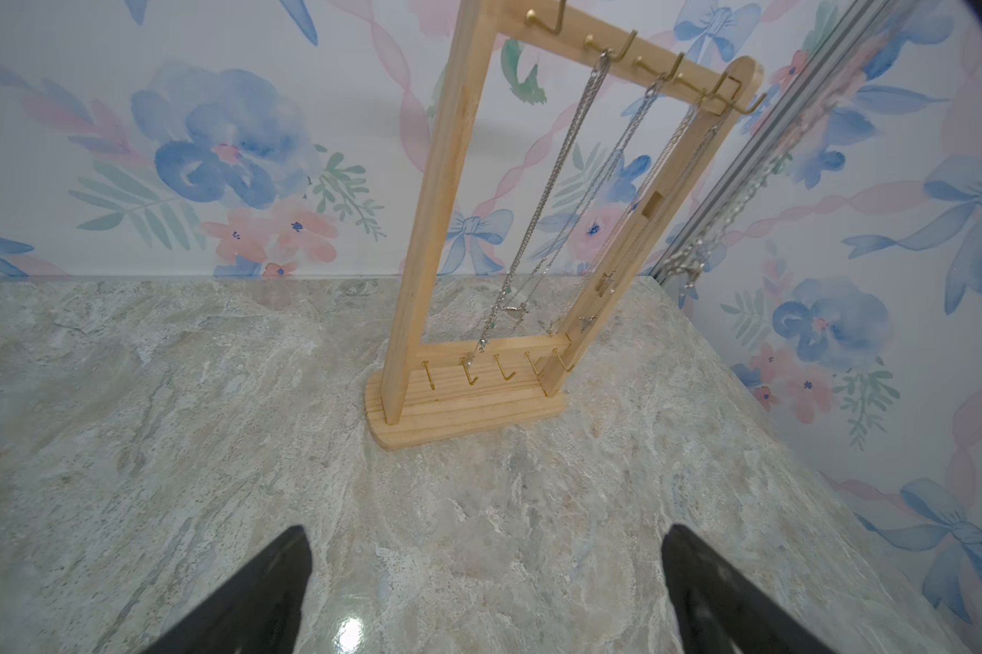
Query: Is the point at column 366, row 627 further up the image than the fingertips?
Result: Nope.
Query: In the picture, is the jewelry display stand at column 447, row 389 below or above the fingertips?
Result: In the picture, the jewelry display stand at column 447, row 389 is above the fingertips.
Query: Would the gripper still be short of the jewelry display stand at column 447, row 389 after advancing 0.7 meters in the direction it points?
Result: nope
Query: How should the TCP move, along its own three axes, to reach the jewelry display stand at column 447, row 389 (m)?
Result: In the end effector's own frame, reaching the jewelry display stand at column 447, row 389 takes a move of 0.049 meters left, 0.169 meters down and 0.299 meters forward.
